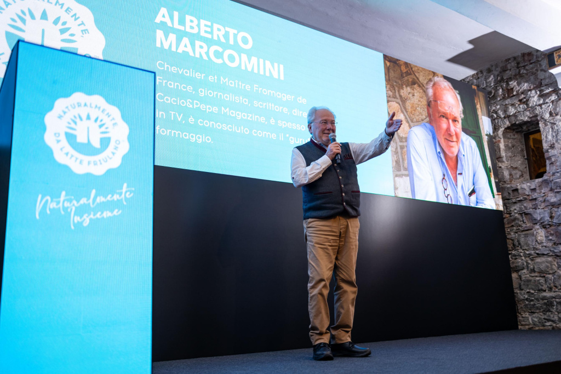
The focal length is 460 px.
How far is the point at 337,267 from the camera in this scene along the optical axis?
241cm

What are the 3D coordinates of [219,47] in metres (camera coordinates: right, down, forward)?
(-0.41, -0.93, 3.07)

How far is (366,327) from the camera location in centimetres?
332

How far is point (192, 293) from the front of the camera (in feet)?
8.69

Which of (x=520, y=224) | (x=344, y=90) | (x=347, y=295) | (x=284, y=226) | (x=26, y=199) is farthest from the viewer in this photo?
(x=520, y=224)

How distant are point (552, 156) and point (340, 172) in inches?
119

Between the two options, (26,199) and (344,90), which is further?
(344,90)

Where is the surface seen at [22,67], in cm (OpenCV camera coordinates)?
(-77, -36, 137)

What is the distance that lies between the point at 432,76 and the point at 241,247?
2812 millimetres

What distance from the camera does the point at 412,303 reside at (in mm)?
3625

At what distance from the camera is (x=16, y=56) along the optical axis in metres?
1.38

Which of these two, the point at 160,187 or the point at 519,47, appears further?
the point at 519,47

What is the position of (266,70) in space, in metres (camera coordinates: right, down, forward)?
(-0.10, -0.83, 3.26)

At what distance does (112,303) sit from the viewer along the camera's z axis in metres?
1.37

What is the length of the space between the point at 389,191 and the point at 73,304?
113 inches

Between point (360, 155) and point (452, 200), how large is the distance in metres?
1.96

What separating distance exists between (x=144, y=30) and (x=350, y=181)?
5.12 feet

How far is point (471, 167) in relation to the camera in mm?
4480

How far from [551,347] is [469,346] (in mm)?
447

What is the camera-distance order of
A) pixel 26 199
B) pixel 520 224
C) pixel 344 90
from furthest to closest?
pixel 520 224
pixel 344 90
pixel 26 199

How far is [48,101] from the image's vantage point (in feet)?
4.55

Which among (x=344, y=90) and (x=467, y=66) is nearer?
(x=344, y=90)

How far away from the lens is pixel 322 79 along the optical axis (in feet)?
11.7
